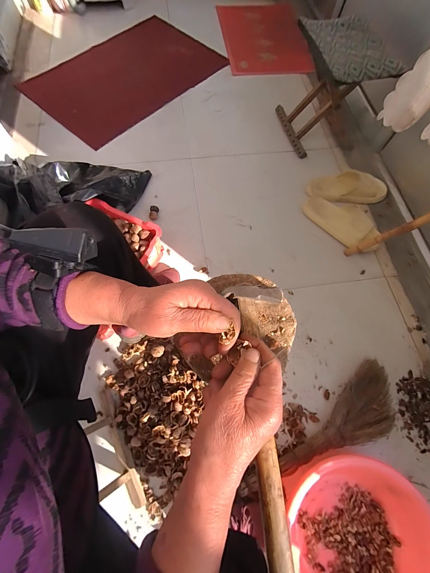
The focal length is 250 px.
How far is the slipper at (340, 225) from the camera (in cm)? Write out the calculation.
Edges: (313, 197), (367, 238)
Actual size across the view ≈ 24.0 cm
Apparent size = √((367 − 313)² + (238 − 197)²) = 68 px
Distance from the camera = focal length × actual size / apparent size = 250 × 24.0 / 68 = 88.2 cm
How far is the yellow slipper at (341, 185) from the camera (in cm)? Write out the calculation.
Edges: (307, 185), (387, 191)
Actual size across the view ≈ 30.4 cm
Apparent size = √((387 − 307)² + (191 − 185)²) = 80 px
Distance from the camera = focal length × actual size / apparent size = 250 × 30.4 / 80 = 95.0 cm
